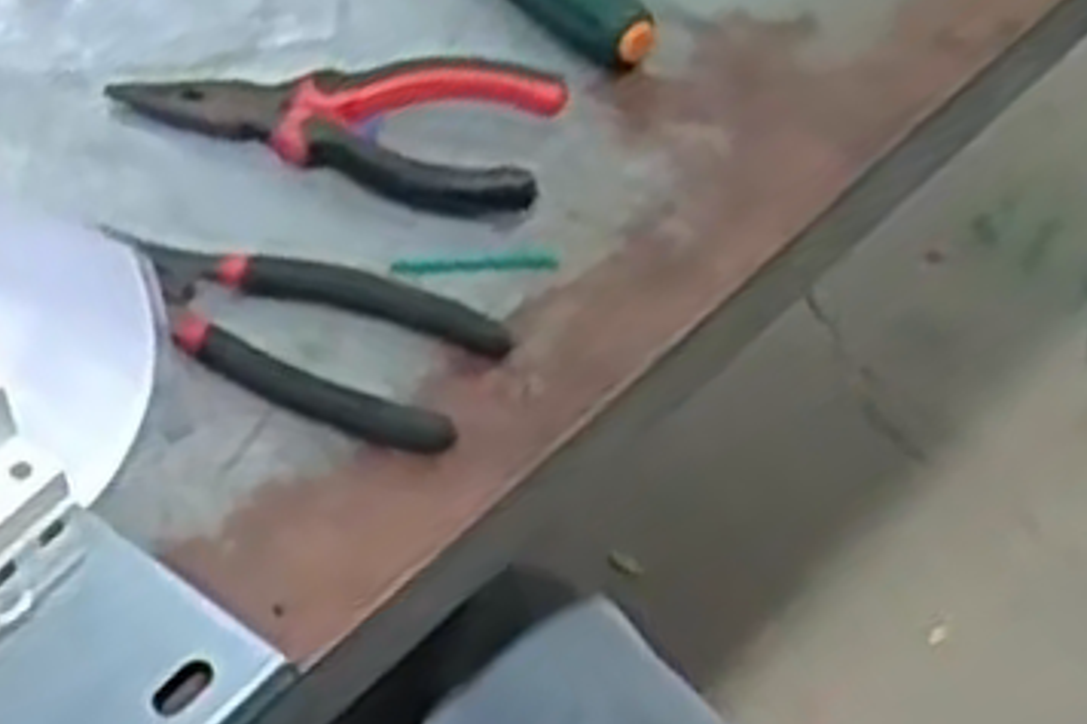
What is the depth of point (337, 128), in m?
0.650
